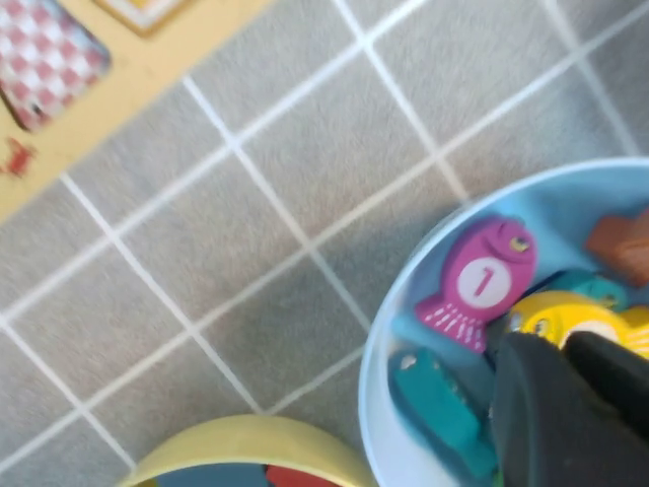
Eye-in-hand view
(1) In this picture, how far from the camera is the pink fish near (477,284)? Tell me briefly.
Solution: Its depth is about 181 mm.
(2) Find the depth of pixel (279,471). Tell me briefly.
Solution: 184 mm.
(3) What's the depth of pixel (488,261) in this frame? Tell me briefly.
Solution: 179 mm.
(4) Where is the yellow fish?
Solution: The yellow fish is in the light blue bowl, next to the pink fish.
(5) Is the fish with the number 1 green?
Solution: No, it's purple-pink.
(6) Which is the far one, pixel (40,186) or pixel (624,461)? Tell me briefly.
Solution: Probably pixel (40,186).
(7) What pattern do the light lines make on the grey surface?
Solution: They form a grid of squares, like tiles.
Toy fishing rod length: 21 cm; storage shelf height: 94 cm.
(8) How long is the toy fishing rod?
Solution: 21 cm
